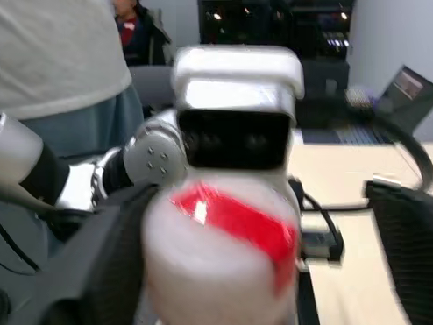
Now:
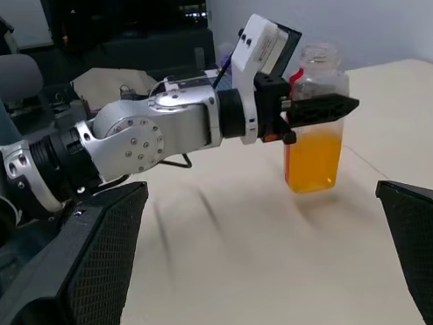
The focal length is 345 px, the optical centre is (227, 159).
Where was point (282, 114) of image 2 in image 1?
moved
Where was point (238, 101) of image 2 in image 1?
moved
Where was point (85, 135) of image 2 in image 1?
moved
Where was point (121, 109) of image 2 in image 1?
moved
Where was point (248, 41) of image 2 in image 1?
moved
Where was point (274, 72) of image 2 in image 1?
moved
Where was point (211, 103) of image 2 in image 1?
moved
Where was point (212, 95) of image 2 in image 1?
moved
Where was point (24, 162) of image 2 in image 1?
moved
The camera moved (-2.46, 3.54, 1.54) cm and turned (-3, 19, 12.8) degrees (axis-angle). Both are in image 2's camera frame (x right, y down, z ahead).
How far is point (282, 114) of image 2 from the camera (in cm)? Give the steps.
In image 1: it moved, so can't triangulate
Depth by eye ≈ 33.2 cm
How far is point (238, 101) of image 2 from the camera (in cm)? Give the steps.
In image 1: it moved, so can't triangulate
Depth by eye ≈ 32.1 cm
